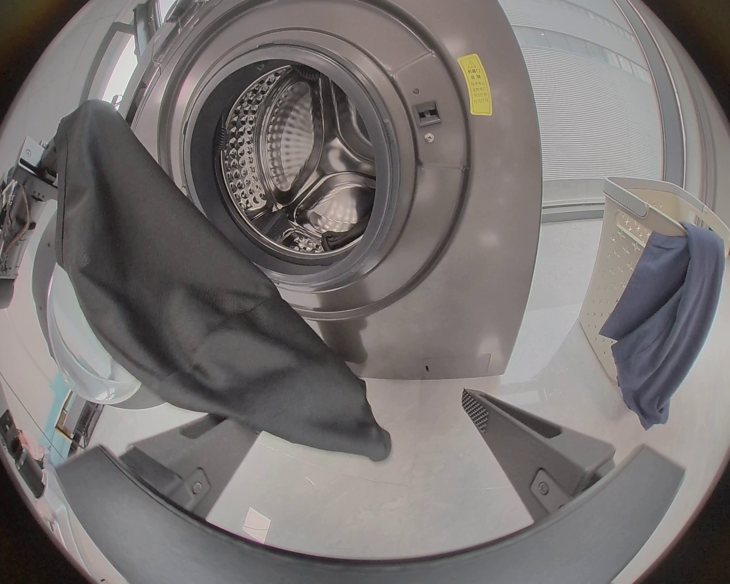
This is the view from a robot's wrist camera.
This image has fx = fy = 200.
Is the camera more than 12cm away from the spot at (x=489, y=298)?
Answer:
yes
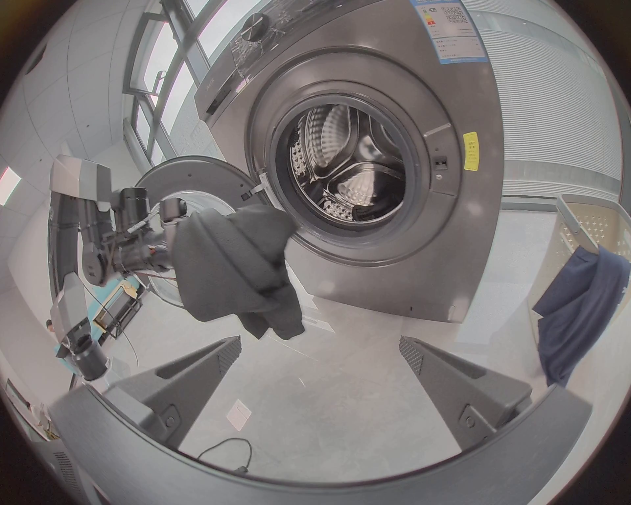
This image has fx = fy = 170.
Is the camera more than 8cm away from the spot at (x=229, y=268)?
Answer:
yes
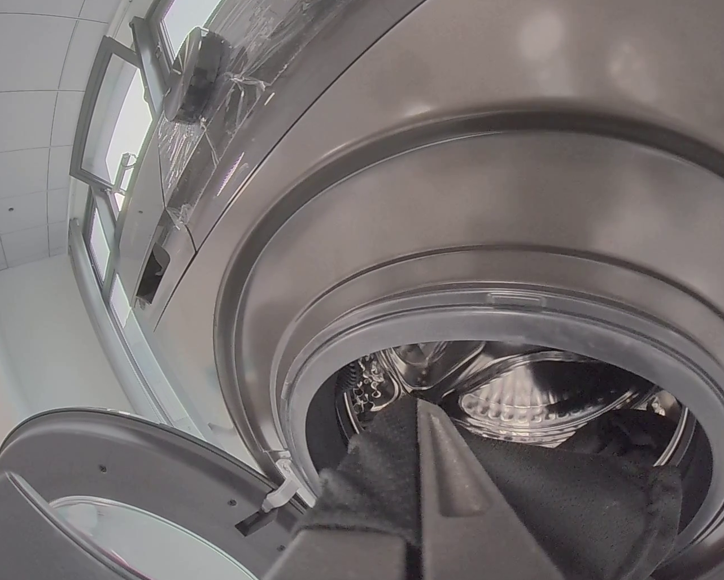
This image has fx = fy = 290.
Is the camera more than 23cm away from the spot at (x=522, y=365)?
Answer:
yes
